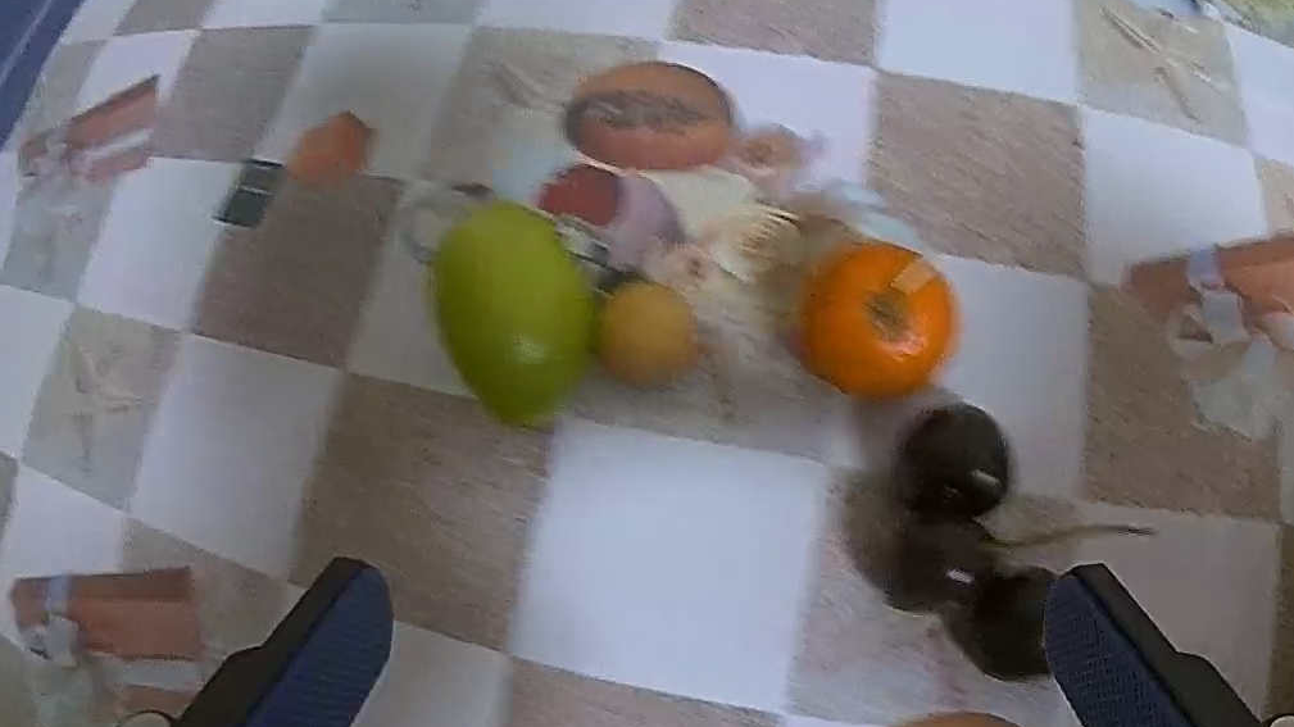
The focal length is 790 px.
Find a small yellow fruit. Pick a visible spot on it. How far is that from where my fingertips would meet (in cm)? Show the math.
Where the fingertips would meet: at (708, 538), depth: about 13.1 cm
Small yellow fruit: at (644, 330), depth: about 18.2 cm
Ahead = object depth - fingertip depth = 18.2 - 13.1 = 5.1 cm
Right of the fingertips: about -1.5 cm
Down from the fingertips: about -3.5 cm
Distance = sqrt(ahead^2 + right^2 + down^2) = sqrt(5.1^2 + (-1.5)^2 + (-3.5)^2) = 6.4 cm
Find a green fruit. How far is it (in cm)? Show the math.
Location: (516, 307)
Opposite edges: (463, 219), (563, 399)
Size in pixels = sqrt((563 - 463)^2 + (399 - 219)^2) = 206 px
Physical size: about 4.9 cm
Depth = focal length * physical size / size in pixels = 790 * 4.9 / 206 = 18.8 cm
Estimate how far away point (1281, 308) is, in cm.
19.4
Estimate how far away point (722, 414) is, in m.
0.19
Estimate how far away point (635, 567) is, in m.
0.18
